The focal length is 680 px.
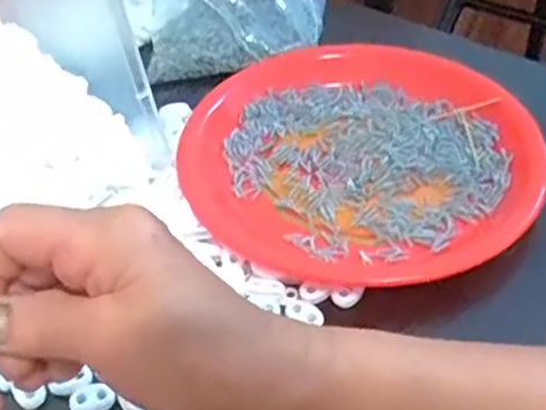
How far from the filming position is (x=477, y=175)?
444mm

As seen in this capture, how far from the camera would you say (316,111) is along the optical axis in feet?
1.648

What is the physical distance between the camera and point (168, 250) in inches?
9.33

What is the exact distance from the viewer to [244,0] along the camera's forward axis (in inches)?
21.60

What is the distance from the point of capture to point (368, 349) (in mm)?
264

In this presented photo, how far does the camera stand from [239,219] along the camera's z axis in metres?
0.423

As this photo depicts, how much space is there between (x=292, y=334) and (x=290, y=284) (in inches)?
5.30

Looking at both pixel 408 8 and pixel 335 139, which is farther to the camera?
pixel 408 8

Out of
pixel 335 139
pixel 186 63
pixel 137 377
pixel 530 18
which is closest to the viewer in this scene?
pixel 137 377

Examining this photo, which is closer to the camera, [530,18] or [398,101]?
[398,101]

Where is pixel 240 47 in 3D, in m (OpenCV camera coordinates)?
(-0.026, -0.126, 0.549)

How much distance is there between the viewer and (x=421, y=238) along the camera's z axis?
412 millimetres

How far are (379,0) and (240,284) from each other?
24.11 inches

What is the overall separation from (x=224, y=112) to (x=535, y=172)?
21.4 cm

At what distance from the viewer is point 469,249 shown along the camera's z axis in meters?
0.400

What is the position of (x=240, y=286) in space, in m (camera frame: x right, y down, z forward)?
(-0.018, 0.046, 0.385)

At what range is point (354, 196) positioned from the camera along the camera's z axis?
437 millimetres

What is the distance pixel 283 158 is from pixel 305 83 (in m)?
0.084

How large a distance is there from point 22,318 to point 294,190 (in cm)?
23.1

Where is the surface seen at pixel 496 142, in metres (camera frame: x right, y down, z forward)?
(0.149, -0.042, 0.459)

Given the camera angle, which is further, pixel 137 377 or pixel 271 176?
pixel 271 176

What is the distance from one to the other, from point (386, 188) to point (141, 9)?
30.1 cm

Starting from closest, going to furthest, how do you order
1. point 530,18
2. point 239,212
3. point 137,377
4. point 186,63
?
point 137,377
point 239,212
point 186,63
point 530,18
